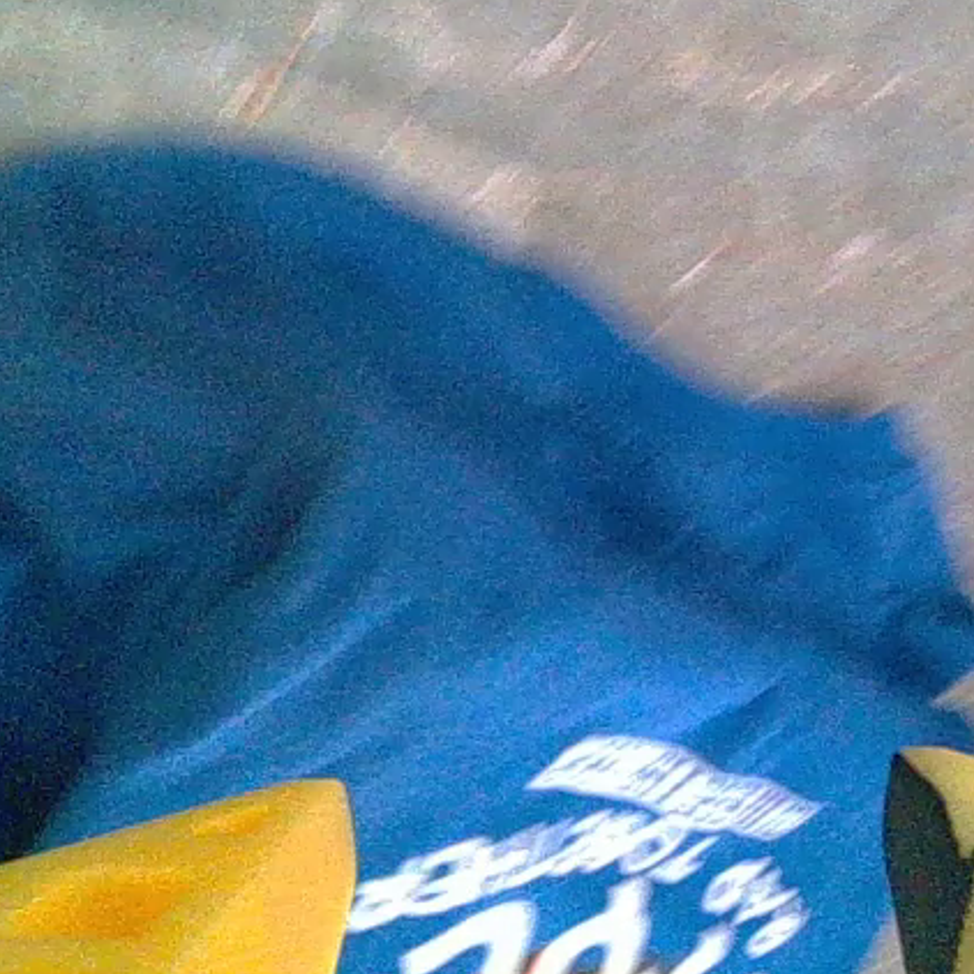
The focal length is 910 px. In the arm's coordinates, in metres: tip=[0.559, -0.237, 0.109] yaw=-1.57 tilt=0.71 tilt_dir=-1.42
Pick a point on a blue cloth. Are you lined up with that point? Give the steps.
Blue cloth: at (268, 488)
Where the gripper would land if lowered vertically: (294, 536)
Offset right in the picture ~ -0.009 m
Offset up in the picture ~ 0.016 m
Picture right, in the arm's axes = (cos(yaw), sin(yaw)) = (cos(-1.57), sin(-1.57)) = (0.001, -1.000)
Picture up, in the arm's axes = (-sin(yaw), cos(yaw)) = (1.000, 0.001)
Move = offset right * picture right + offset up * picture up = -0.009 * (0.001, -1.000) + 0.016 * (1.000, 0.001) = (0.016, 0.009) m
Goal = tip + move = (0.559, -0.237) + (0.016, 0.009) = (0.575, -0.228) m
Length of the move = sqrt(0.016**2 + 0.009**2) = 0.018 m
Lined up (within 0.02 m)? 0.018 < 0.02, so yes
